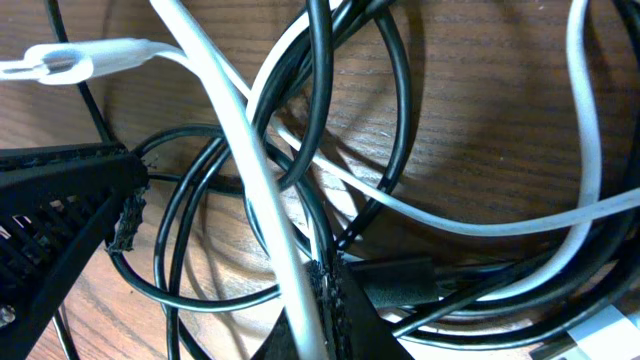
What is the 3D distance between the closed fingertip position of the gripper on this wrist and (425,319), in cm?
3.5

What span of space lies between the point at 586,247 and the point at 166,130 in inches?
5.94

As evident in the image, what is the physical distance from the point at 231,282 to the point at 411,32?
0.401 ft

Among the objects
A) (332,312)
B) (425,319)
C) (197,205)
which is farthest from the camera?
(197,205)

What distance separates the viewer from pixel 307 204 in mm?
106

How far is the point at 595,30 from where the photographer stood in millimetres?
81

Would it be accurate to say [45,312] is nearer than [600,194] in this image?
No

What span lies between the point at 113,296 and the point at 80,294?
3.2cm

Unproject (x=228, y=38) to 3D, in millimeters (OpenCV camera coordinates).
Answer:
(-34, -54, 125)

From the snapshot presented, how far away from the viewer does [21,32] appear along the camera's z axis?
17.9 centimetres

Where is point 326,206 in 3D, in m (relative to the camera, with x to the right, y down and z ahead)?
(0.003, 0.010, 0.120)

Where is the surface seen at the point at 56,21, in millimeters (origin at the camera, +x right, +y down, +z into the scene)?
(-120, -73, 148)

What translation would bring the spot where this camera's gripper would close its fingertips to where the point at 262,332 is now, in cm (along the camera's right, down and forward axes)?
(-2.4, 3.3, 4.7)

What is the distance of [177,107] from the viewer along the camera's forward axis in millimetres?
141

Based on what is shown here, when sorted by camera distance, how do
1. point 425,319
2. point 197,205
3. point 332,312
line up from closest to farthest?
point 332,312 → point 425,319 → point 197,205

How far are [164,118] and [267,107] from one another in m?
0.073

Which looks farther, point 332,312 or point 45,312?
point 45,312

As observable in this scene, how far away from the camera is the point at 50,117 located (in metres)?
0.181

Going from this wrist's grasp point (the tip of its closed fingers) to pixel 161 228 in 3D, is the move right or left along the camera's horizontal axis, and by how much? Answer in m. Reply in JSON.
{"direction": "left", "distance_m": 0.068}

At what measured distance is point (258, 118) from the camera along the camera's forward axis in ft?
0.320

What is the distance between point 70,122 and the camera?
174mm

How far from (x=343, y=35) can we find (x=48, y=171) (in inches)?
4.08

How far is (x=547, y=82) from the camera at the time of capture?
0.285ft

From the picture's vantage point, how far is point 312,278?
0.300ft

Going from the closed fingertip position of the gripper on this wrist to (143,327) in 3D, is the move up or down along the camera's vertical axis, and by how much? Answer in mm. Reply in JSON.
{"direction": "down", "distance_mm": 47}

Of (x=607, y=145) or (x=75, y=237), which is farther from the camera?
(x=75, y=237)

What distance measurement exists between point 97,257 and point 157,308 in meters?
0.050
